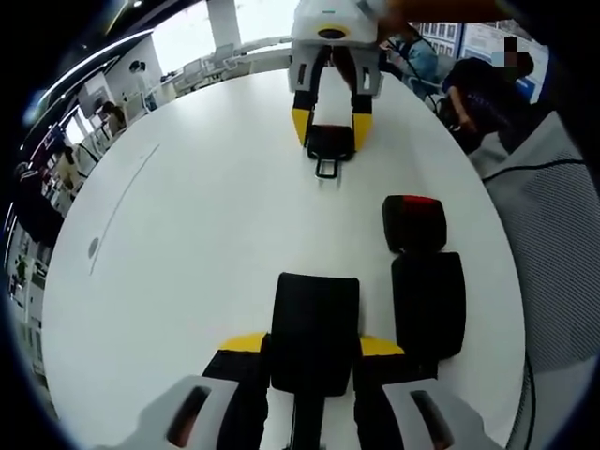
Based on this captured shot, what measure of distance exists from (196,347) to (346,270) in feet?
0.45

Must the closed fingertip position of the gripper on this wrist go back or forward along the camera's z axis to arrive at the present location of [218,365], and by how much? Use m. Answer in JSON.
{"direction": "back", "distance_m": 0.049}

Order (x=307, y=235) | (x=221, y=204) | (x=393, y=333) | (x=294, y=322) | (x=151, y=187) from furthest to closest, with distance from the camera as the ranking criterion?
(x=151, y=187)
(x=221, y=204)
(x=307, y=235)
(x=393, y=333)
(x=294, y=322)

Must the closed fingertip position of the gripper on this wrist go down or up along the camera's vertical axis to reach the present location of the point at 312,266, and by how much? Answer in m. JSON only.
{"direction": "up", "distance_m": 0.038}

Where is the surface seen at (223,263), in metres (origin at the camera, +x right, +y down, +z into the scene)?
(-0.072, 0.020, 0.157)

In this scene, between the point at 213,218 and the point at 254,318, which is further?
the point at 213,218

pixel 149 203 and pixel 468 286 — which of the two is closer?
pixel 468 286

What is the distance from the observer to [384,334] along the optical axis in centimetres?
12.5

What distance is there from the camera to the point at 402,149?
0.714 ft

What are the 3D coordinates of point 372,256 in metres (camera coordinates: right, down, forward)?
(0.051, 0.013, 0.154)

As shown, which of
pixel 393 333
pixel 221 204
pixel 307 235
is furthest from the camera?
pixel 221 204

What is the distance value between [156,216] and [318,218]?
0.19 m

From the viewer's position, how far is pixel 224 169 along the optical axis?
213 mm

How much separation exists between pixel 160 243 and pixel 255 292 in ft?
0.41

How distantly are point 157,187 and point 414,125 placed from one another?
40.4 cm

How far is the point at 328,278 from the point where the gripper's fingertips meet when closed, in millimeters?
36

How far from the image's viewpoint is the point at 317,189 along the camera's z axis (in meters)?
0.19

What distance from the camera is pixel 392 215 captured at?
0.467 ft

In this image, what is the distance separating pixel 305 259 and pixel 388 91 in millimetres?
426

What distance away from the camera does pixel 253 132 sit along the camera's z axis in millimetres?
248

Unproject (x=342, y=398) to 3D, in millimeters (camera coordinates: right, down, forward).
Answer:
(23, 110, 104)

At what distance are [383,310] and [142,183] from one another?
36.2cm

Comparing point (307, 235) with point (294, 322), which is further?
point (307, 235)

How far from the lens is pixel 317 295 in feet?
0.36

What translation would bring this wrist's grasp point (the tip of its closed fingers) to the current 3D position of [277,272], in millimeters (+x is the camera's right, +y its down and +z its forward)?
(-27, -33, 36)

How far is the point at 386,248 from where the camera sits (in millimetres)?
156

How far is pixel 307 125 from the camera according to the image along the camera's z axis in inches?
8.07
